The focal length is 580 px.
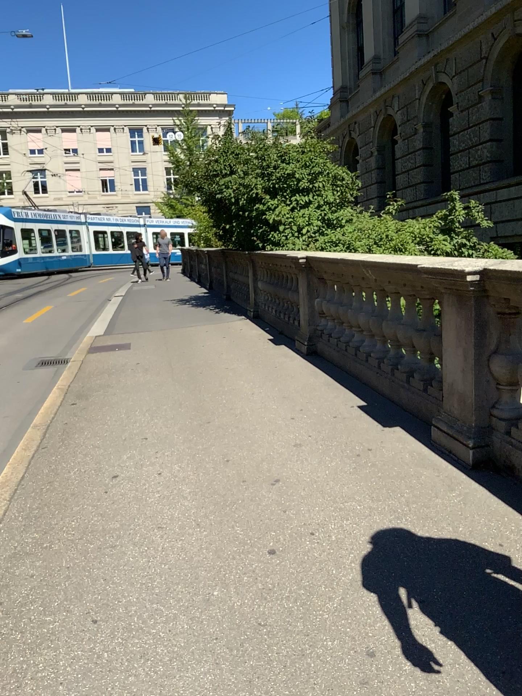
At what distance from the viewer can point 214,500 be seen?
2943mm

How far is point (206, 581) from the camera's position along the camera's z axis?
2256 millimetres

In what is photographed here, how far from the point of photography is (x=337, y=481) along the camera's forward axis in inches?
120

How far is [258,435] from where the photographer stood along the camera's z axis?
12.6 feet

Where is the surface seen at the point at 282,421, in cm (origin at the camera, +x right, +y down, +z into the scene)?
(15, 53, 410)

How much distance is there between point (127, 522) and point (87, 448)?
3.67 feet

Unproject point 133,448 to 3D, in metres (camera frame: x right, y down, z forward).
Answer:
(-0.83, 0.66, 3.75)

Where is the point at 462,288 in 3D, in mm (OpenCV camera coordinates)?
(1056, -305, 3062)

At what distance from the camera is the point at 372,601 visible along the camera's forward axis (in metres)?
2.06

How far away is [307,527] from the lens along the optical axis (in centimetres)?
261

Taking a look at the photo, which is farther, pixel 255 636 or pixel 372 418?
pixel 372 418

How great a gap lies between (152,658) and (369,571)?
2.84ft

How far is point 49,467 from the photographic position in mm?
3502

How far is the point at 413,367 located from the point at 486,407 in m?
1.04

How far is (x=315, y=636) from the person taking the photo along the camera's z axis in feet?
6.27

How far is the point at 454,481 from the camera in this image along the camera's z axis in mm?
2943

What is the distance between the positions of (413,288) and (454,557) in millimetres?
1970

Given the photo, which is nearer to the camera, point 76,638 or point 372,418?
point 76,638

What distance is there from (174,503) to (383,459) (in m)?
1.19

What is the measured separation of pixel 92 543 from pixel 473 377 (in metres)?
2.05
